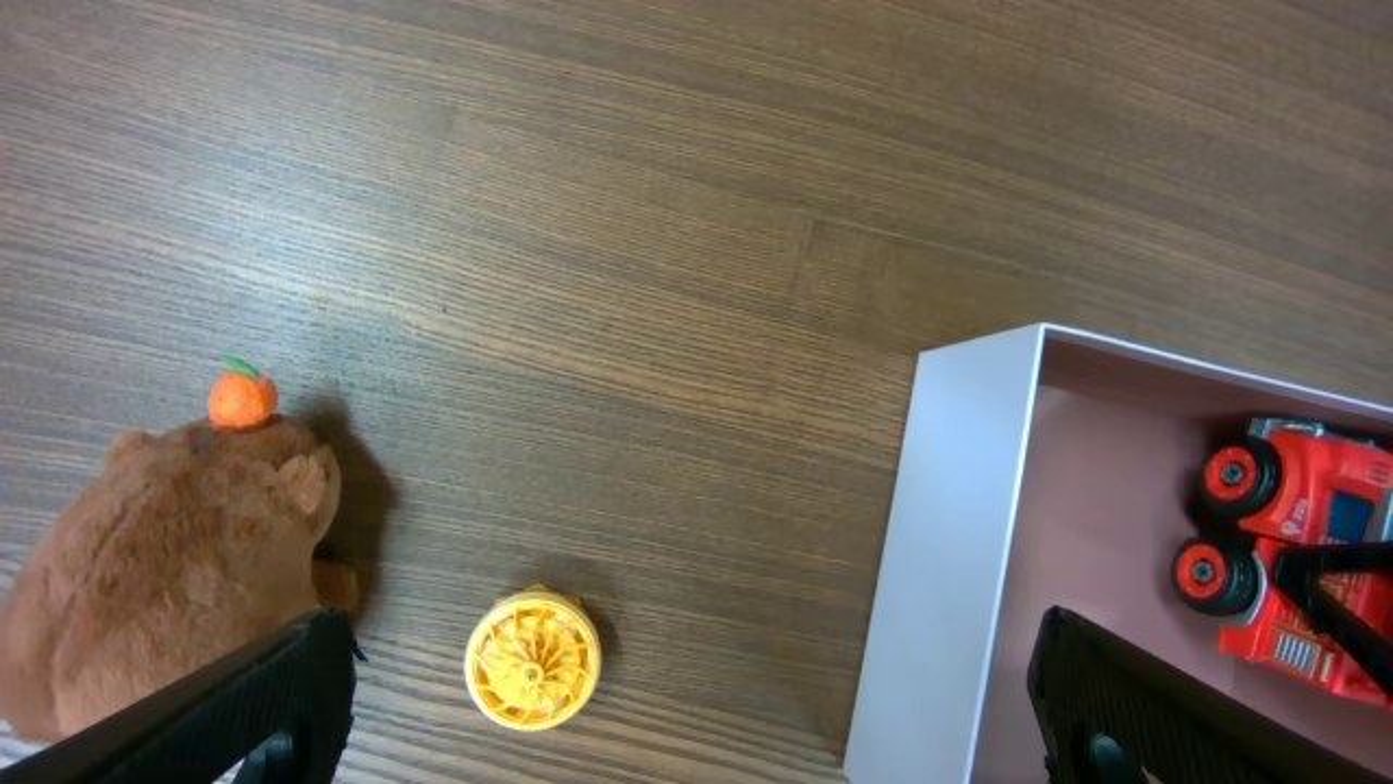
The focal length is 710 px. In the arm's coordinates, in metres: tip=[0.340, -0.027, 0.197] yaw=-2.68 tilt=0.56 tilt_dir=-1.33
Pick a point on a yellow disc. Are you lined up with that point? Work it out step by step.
Yellow disc: at (534, 641)
Spot straight below the gripper: (627, 513)
Offset right in the picture ≈ -0.036 m
Offset up in the picture ≈ -0.046 m
Picture right, in the arm's axes = (cos(yaw), sin(yaw)) = (cos(-2.68), sin(-2.68)) = (-0.895, -0.445)
Picture up, in the arm's axes = (-sin(yaw), cos(yaw)) = (0.445, -0.895)
Move = offset right * picture right + offset up * picture up = -0.036 * (-0.895, -0.445) + (-0.046) * (0.445, -0.895) = (0.012, 0.057) m
Target = tip + move = (0.340, -0.027) + (0.012, 0.057) = (0.352, 0.030) m
Distance to move = sqrt(0.012^2 + 0.057^2) = 0.058 m
Lined up (within 0.02 m)? 0.058 >= 0.02, so no
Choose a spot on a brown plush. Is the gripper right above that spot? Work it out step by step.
Brown plush: at (166, 573)
Spot straight below the gripper: (627, 513)
Offset right in the picture ≈ -0.137 m
Offset up in the picture ≈ -0.010 m
Picture right, in the arm's axes = (cos(yaw), sin(yaw)) = (cos(-2.68), sin(-2.68)) = (-0.895, -0.445)
Picture up, in the arm's axes = (-sin(yaw), cos(yaw)) = (0.445, -0.895)
Move = offset right * picture right + offset up * picture up = -0.137 * (-0.895, -0.445) + (-0.010) * (0.445, -0.895) = (0.118, 0.070) m
Target = tip + move = (0.340, -0.027) + (0.118, 0.070) = (0.458, 0.043) m
Distance to move = sqrt(0.118^2 + 0.070^2) = 0.137 m
Lined up (within 0.02 m)? 0.137 >= 0.02, so no
